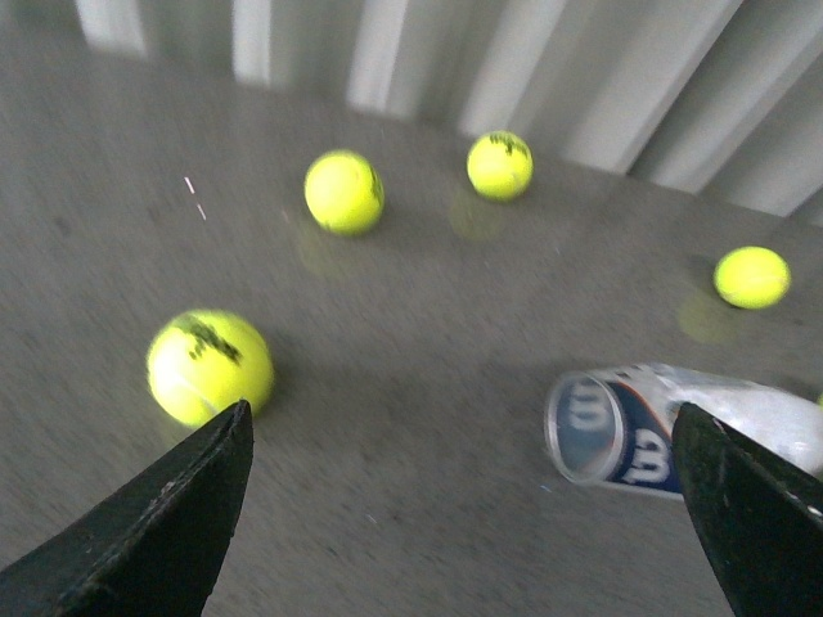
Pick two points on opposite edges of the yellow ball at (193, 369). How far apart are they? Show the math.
Real size ≈ 6.6 cm
Opposite edges: (149, 380), (268, 351)
Size in the image = √((268 - 149)² + (380 - 351)²) = 122 px
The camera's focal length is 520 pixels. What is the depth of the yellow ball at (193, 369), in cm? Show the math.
Depth = focal length · real size / size in the image = 520 · 6.6 / 122 = 28.1 cm
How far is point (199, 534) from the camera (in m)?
0.080
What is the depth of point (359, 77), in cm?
60.4
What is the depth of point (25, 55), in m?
0.487
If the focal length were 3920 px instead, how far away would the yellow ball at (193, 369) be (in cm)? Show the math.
Depth = focal length · real size / size in the image = 3920 · 6.6 / 122 = 212.1 cm
